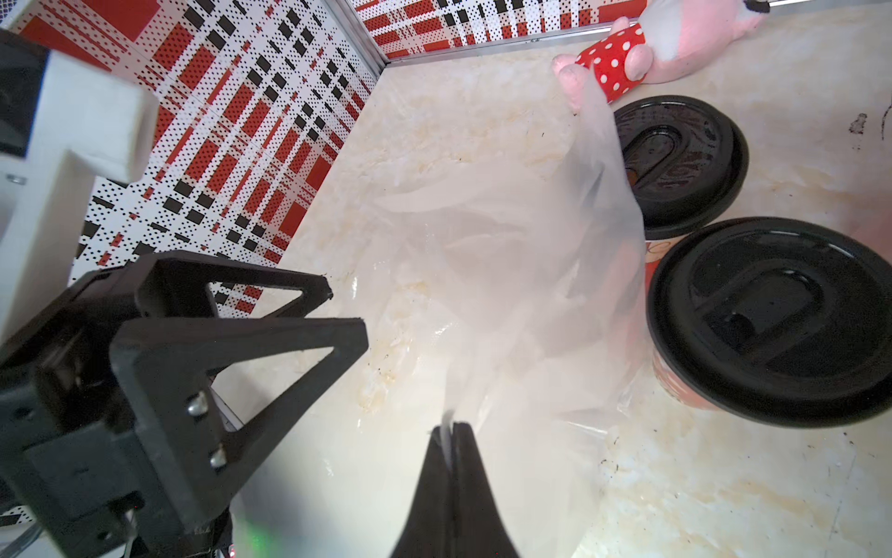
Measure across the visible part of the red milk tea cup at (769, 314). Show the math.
True span ≈ 8.3 cm
Edge pixels: (769, 216), (769, 424)
Span in pixels = 424 - 216 = 208 px
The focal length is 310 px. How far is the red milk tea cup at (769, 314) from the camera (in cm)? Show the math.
Depth = focal length · true span / span in pixels = 310 · 8.3 / 208 = 12.4 cm
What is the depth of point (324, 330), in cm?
13.1
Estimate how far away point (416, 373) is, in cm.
39.7
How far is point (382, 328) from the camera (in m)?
0.446
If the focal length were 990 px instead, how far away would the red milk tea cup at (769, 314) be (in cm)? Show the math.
Depth = focal length · true span / span in pixels = 990 · 8.3 / 208 = 39.5 cm
